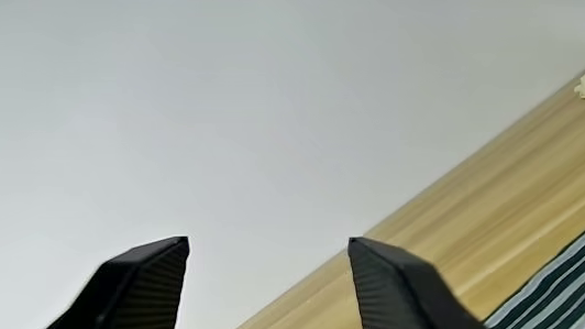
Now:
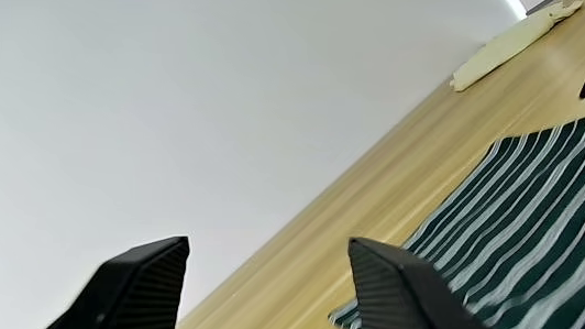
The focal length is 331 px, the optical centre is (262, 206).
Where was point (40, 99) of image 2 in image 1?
[153, 101]
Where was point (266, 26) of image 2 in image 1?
[370, 30]
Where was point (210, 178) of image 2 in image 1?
[299, 182]
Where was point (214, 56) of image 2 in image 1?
[314, 61]
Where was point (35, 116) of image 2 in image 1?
[148, 116]
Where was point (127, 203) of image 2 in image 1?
[219, 200]
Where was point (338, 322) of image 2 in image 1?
out of view
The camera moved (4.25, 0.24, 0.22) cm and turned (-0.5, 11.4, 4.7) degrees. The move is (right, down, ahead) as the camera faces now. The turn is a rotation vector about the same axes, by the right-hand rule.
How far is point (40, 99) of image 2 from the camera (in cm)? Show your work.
Same point in image 1: (153, 101)
Lens distortion: small
Corrected for the turn = (153, 101) rotated by (0.5, -11.4, -4.7) degrees = (64, 101)
Shift in x = 64 - 40 = 24 px
Pixels from centre = 64 - 262 = -198 px
Depth = (focal length * move right - pixels from centre * move ahead) / shift = (331 * 4.25 - (-198) * 0.22) / 24 = (1406.75 - (-43.56)) / 24 = 1450.31 / 24 = 60.4 cm
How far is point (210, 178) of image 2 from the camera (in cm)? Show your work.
Same point in image 1: (299, 182)
Lens distortion: small
Corrected for the turn = (299, 182) rotated by (0.5, -11.4, -4.7) degrees = (231, 179)
Shift in x = 231 - 210 = 21 px
Pixels from centre = 231 - 262 = -31 px
Depth = (focal length * move right - pixels from centre * move ahead) / shift = (331 * 4.25 - (-31) * 0.22) / 21 = (1406.75 - (-6.82)) / 21 = 1413.57 / 21 = 67.3 cm
